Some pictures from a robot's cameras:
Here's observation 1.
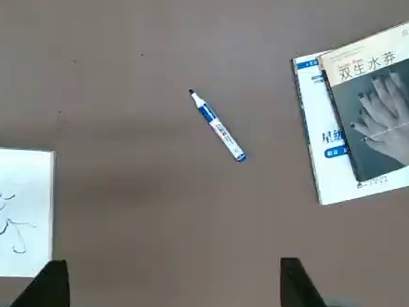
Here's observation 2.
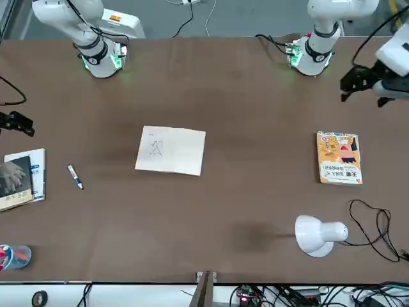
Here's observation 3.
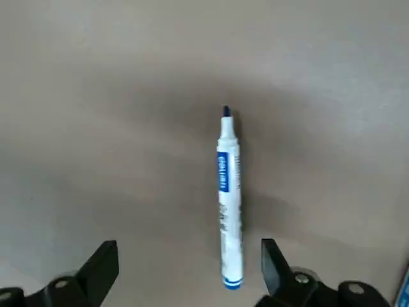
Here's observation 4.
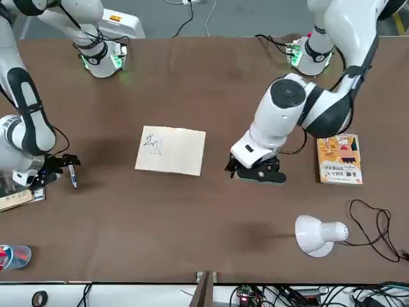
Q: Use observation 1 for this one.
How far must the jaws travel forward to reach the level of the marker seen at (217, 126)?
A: 40.4 centimetres
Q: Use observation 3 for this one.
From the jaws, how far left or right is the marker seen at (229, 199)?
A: 2.5 centimetres right
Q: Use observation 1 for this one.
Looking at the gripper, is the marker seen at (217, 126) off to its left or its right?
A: right
